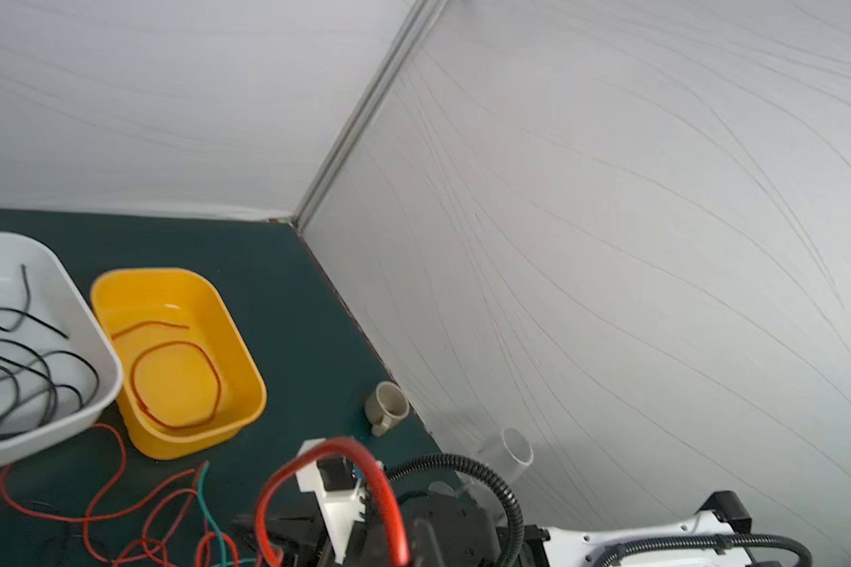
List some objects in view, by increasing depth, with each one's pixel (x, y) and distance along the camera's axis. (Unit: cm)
yellow plastic bin: [192, 383], 62.1 cm
white plastic cup: [508, 453], 63.6 cm
beige mug: [386, 406], 77.9 cm

